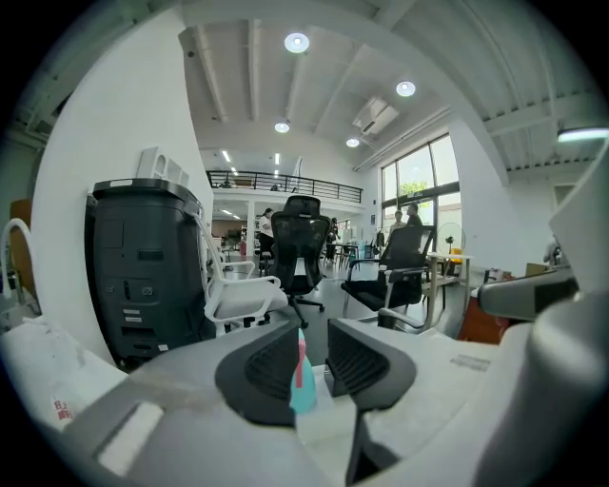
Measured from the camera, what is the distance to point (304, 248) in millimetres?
1198

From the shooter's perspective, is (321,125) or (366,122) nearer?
(366,122)

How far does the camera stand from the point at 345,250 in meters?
4.594

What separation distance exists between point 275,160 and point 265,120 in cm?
171.0

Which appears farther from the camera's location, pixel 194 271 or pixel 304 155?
pixel 304 155

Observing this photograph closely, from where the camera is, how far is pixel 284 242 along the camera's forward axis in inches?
45.36

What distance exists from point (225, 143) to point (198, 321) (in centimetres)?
646.8

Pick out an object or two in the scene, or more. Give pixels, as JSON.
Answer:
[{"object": "bottle", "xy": [301, 372]}]

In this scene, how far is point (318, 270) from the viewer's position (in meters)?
1.296

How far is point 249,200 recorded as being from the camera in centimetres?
499.0

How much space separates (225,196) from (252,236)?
71.87 inches

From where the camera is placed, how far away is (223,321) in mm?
621

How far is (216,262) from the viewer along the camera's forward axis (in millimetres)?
620

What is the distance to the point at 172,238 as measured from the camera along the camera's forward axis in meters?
0.497

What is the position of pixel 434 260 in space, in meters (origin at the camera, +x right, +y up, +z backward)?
(0.981, -0.112, -0.890)

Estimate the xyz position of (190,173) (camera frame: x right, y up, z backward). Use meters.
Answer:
(-2.276, 1.418, -2.188)

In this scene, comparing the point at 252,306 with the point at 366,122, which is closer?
the point at 252,306

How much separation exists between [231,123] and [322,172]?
13.948ft
